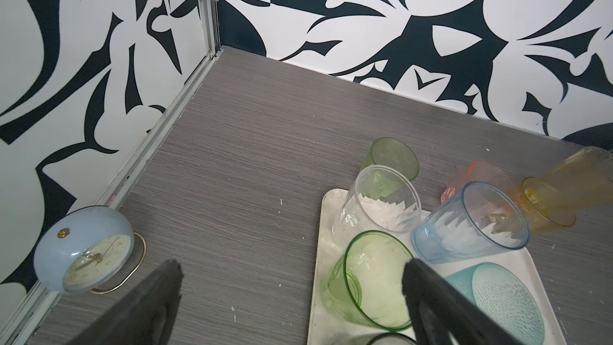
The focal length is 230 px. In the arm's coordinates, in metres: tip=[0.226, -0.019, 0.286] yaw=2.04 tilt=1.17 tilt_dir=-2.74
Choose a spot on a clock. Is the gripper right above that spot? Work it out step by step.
Clock: at (82, 251)
Spot straight below the gripper: (254, 323)
Gap right in the picture ≈ -0.192 m
Gap up in the picture ≈ 0.051 m
Picture right, in the arm's axes = (cos(yaw), sin(yaw)) = (cos(2.04), sin(2.04)) = (-0.452, 0.892)
Picture up, in the arm's axes = (-sin(yaw), cos(yaw)) = (-0.892, -0.452)
Move = gap right × picture right + gap up × picture up = -0.192 × (-0.452, 0.892) + 0.051 × (-0.892, -0.452) = (0.041, -0.194) m
New position = tip + move = (0.226, -0.019) + (0.041, -0.194) = (0.267, -0.213) m
Distance to move = √(0.041² + (-0.194)²) = 0.198 m
Lined up (within 0.02 m)? 0.198 ≥ 0.02, so no
